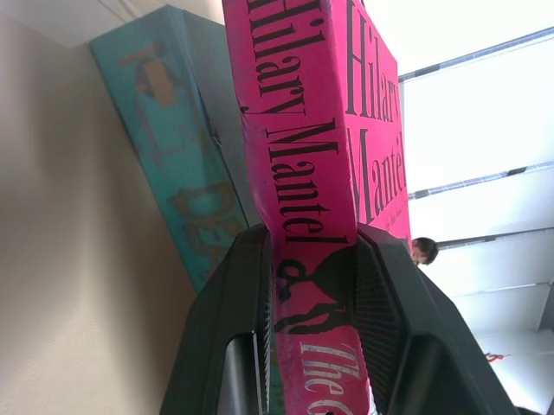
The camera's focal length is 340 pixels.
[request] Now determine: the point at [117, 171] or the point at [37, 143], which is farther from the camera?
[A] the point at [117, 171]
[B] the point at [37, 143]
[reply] A
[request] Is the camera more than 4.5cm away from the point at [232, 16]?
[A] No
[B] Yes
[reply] B
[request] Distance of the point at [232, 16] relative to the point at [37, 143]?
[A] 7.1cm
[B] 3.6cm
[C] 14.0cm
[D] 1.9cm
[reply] A
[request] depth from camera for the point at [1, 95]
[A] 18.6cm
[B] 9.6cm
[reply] B
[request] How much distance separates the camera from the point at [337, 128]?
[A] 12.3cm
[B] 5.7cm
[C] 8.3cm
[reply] C
